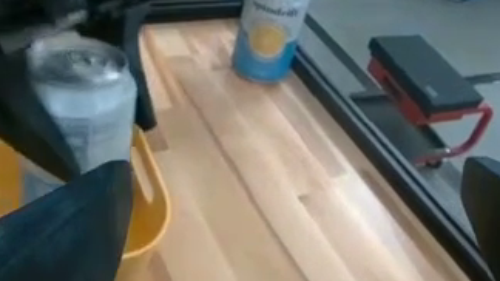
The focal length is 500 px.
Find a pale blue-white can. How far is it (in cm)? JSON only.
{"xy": [277, 0], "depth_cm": 49.3}
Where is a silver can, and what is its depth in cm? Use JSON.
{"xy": [85, 87], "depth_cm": 26.7}
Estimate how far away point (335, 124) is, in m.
0.533
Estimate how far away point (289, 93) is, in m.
0.556
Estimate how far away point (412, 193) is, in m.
0.460
